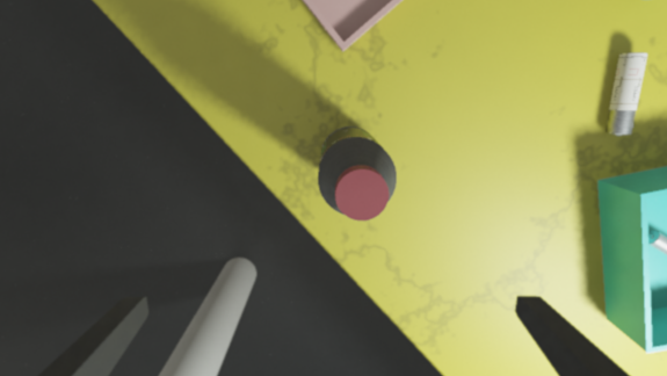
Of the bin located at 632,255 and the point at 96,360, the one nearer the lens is the point at 96,360.
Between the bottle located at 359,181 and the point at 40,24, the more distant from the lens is the point at 40,24.
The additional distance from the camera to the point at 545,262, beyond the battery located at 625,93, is 53 mm.
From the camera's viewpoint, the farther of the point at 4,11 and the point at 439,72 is the point at 4,11.
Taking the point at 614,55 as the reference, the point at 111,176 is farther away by 682 mm.
